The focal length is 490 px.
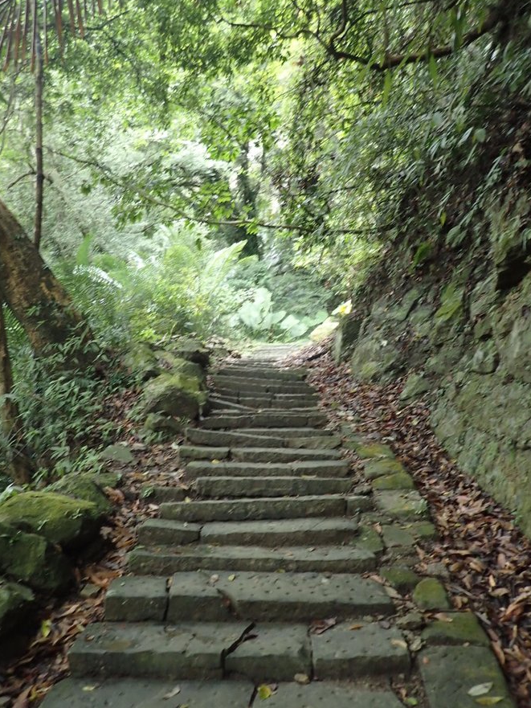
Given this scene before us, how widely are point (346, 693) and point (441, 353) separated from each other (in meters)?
3.53

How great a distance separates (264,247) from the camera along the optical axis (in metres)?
17.0

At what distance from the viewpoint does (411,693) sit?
2.39 m

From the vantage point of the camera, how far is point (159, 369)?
6.36m

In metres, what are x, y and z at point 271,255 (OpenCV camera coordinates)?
(0.21, -3.25, 16.42)

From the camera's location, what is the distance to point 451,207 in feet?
17.5

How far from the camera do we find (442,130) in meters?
5.15

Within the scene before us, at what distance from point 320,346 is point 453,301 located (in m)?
4.92

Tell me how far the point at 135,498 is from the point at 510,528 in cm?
284

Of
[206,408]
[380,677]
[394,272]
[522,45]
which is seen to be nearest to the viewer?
[380,677]

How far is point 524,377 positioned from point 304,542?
2015 millimetres

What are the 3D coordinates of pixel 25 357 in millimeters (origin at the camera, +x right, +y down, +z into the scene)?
(-2961, 42, 6018)

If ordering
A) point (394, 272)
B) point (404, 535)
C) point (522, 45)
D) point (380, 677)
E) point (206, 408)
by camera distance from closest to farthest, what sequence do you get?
point (380, 677) < point (404, 535) < point (522, 45) < point (206, 408) < point (394, 272)

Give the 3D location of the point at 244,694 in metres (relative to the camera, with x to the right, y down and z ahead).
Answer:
(-0.10, 1.71, 2.43)

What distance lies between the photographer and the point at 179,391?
546 centimetres

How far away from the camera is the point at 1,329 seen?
4.81 meters

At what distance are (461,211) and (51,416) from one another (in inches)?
195

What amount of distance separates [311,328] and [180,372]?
8.74m

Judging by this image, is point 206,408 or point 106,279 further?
point 106,279

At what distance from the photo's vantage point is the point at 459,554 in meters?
3.25

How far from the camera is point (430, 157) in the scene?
541 cm

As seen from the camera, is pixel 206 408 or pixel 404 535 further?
pixel 206 408

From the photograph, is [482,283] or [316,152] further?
[316,152]
